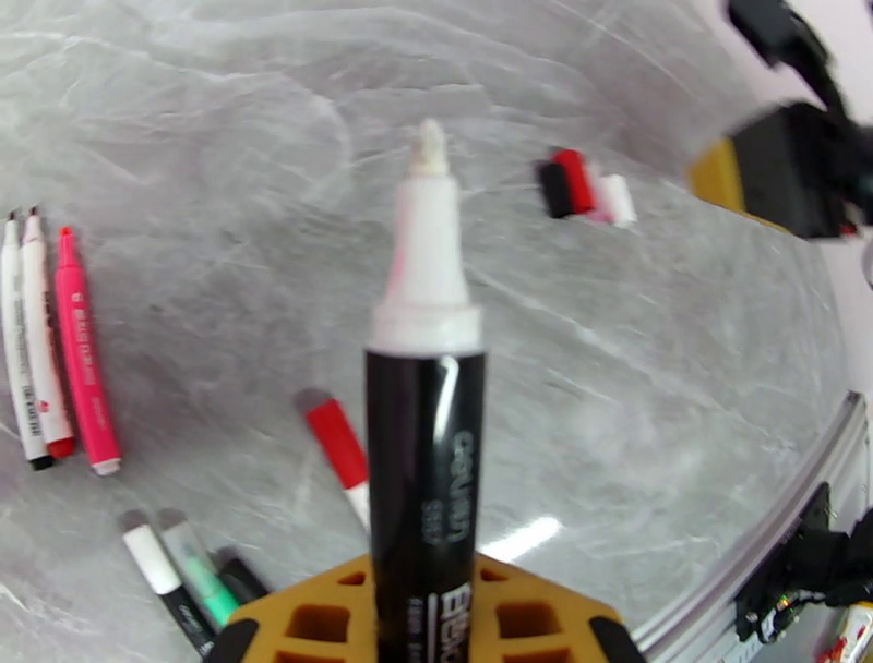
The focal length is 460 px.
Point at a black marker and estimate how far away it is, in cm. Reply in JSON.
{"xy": [426, 356], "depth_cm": 4.9}
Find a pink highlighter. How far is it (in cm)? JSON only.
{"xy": [74, 306], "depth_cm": 16.2}
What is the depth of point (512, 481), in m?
0.225
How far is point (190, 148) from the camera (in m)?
0.199
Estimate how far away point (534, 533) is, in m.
0.225
